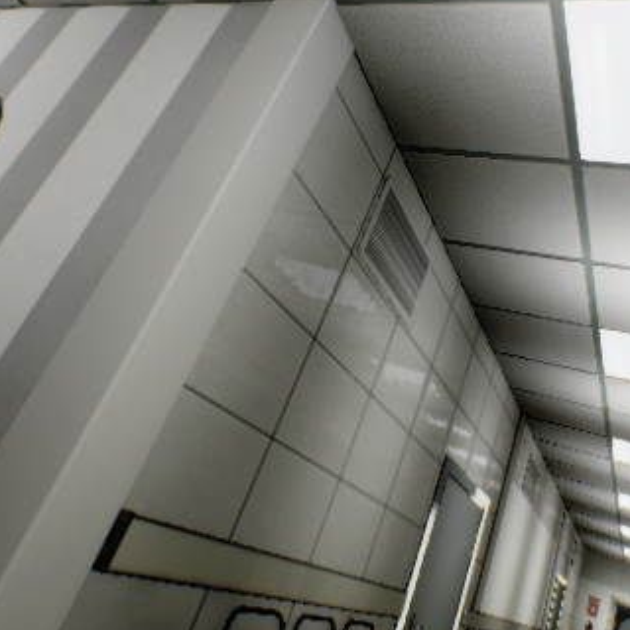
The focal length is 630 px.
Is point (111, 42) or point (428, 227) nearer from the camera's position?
point (111, 42)

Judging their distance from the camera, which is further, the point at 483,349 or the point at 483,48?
the point at 483,349

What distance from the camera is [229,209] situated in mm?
2353

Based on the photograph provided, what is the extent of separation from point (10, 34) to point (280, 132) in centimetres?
208

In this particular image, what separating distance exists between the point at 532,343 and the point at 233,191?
3.74m

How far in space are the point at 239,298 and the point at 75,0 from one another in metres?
2.07

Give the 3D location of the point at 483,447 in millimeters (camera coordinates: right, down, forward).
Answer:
(1666, 1260, 6187)

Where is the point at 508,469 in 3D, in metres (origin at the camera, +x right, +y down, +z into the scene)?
(2.23, 1.71, 7.19)

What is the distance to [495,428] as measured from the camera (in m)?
6.47

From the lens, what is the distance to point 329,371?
330 cm

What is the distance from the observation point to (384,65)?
284cm

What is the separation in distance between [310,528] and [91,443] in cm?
168

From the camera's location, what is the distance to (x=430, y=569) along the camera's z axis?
17.5ft

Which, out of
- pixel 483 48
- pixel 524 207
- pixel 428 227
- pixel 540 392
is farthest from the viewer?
pixel 540 392

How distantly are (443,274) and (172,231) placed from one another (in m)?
2.57

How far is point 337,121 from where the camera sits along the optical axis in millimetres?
2883

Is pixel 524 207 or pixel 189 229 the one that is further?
pixel 524 207

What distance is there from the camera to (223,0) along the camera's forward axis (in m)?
2.92

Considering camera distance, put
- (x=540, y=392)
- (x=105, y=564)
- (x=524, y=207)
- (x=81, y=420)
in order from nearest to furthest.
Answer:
1. (x=81, y=420)
2. (x=105, y=564)
3. (x=524, y=207)
4. (x=540, y=392)

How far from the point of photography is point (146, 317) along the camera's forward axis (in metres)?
2.17

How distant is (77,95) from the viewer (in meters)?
3.03

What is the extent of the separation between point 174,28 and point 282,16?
2.09 ft

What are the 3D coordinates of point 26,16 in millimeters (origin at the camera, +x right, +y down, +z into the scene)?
(-1619, -1714, 3637)
